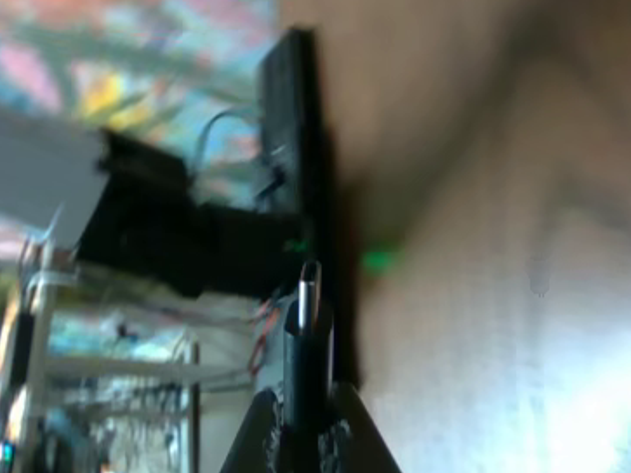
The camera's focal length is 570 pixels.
The distance between the lens and point (86,367) is 55.7 inches.
In the real scene, point (539,249) and point (315,426) are separated by 8.1 inches, point to point.
Looking through the camera, point (315,426) is about 3.4 inches away.
Looking through the camera, point (539,249) is about 10.3 inches away.
From the lens, point (560,395) is about 9.5 inches away.
Checking point (623,242) against point (464,232), the farther from the camera turns out to be point (464,232).
The camera is separated from point (357,258) by 14.9 inches.
The segment joining point (623,242) and point (560,395) has a length of 2.7 inches.
